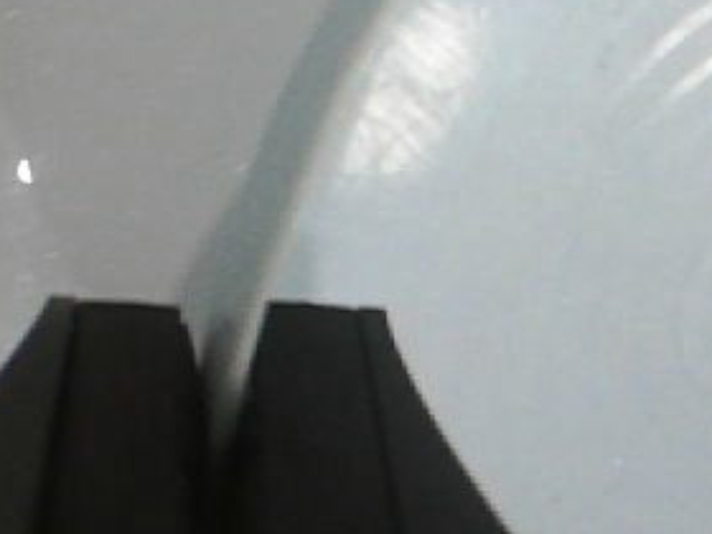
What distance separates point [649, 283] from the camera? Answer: 16.1 cm
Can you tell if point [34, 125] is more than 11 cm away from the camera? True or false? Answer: true
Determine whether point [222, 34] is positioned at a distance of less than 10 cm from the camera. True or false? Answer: false
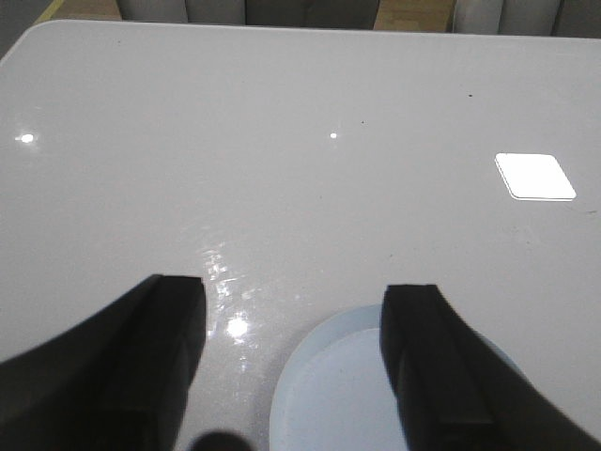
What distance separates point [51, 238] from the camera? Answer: 41.2 cm
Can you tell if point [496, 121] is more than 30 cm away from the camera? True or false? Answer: true
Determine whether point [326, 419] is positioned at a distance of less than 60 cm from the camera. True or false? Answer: true
